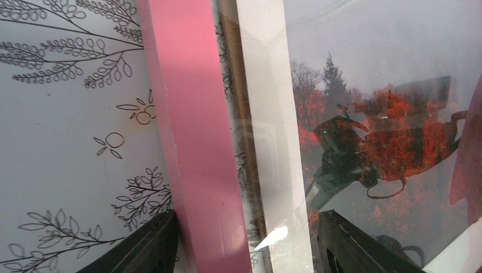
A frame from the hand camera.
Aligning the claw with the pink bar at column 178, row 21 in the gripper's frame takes 2 cm left and 7 cm up.
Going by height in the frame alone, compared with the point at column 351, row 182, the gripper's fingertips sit lower.
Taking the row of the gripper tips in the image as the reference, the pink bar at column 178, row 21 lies above it.
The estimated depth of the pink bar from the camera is 8 cm.
